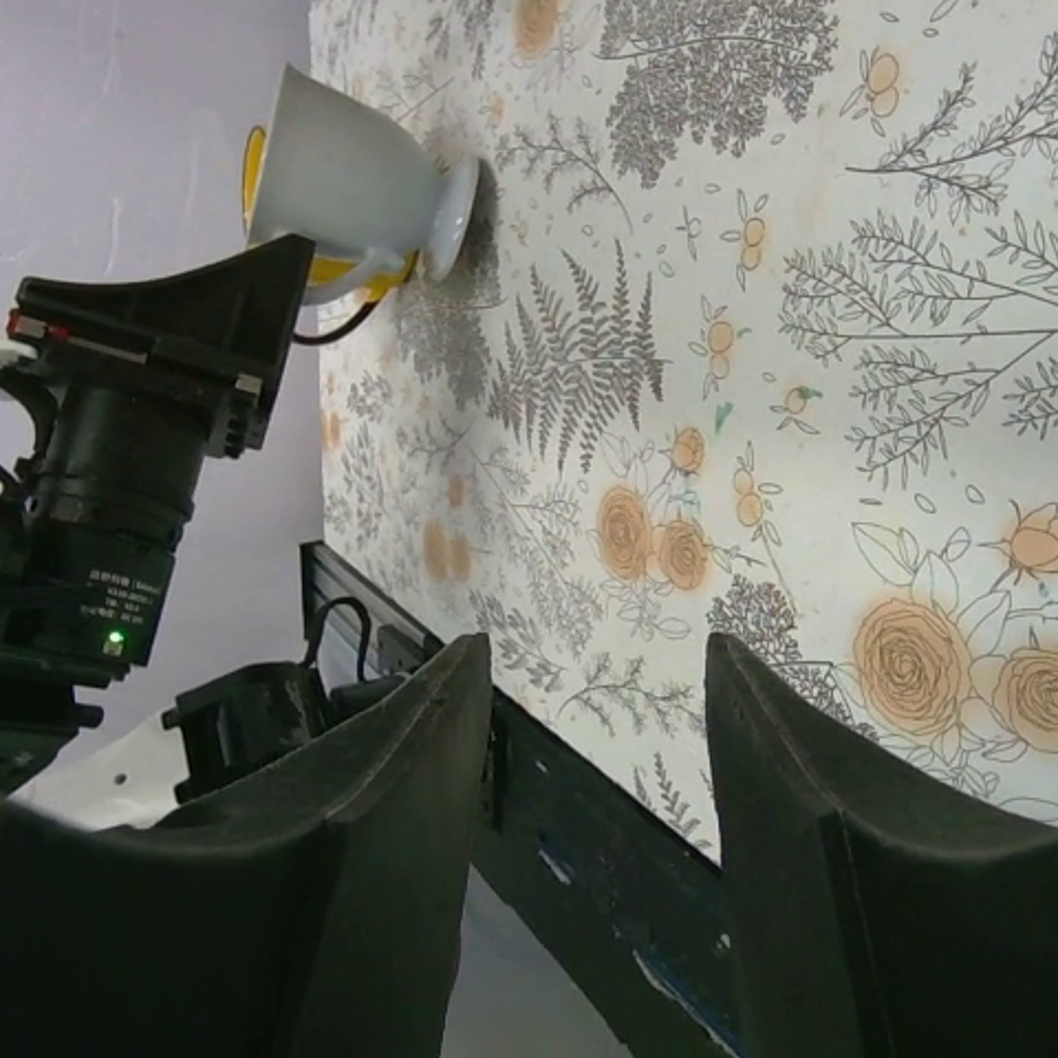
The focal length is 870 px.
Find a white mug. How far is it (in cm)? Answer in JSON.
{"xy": [347, 181], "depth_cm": 40.4}
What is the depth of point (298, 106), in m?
0.38
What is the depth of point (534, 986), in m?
0.48
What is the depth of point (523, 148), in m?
0.41
